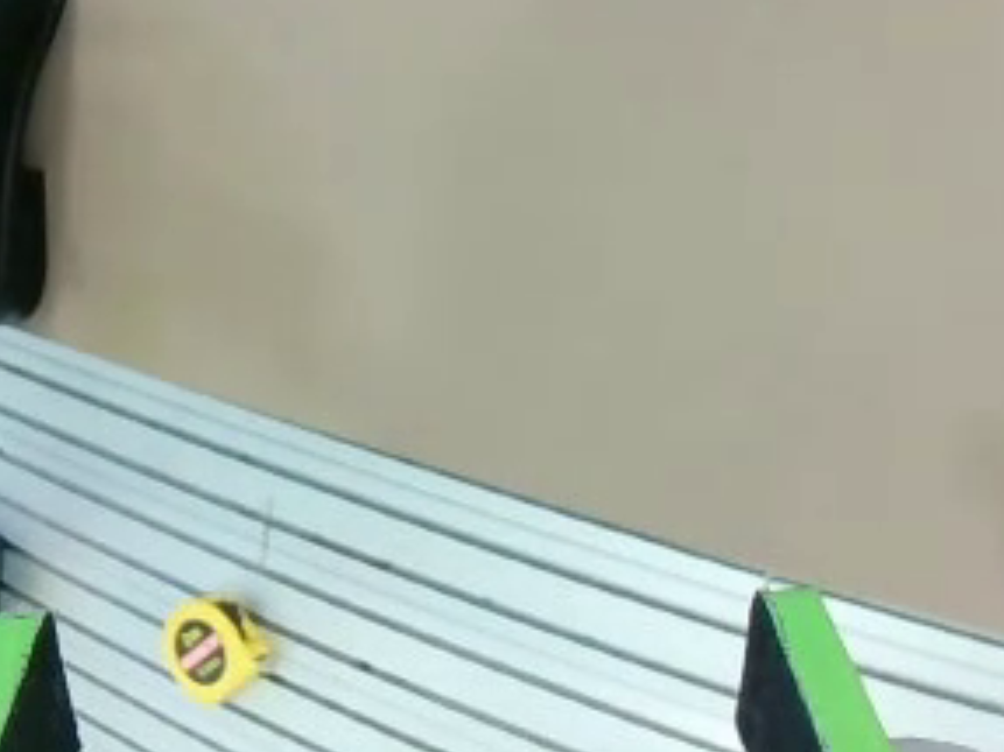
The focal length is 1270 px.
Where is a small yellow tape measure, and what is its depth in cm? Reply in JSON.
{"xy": [218, 645], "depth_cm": 69.5}
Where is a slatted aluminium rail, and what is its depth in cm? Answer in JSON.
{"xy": [505, 669], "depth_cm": 61.7}
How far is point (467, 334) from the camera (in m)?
0.468
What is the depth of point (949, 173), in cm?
37.1
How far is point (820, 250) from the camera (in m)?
0.395
